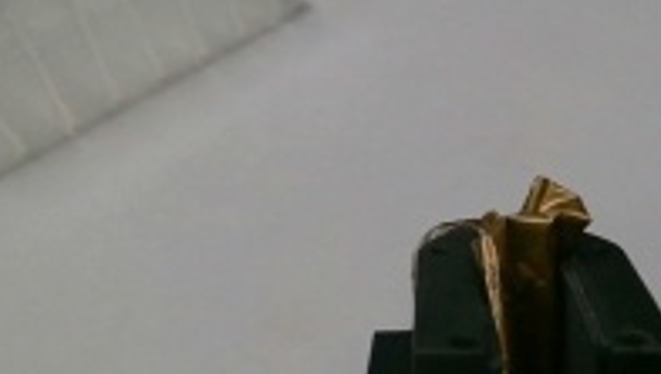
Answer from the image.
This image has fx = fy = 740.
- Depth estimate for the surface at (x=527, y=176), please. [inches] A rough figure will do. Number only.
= 12
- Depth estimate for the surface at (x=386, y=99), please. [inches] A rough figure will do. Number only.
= 14
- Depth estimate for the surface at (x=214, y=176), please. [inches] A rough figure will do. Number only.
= 13
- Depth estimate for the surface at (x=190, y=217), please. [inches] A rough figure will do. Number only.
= 12
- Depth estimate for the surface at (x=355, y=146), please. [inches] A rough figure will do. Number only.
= 13
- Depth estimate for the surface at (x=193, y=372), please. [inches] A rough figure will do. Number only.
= 10
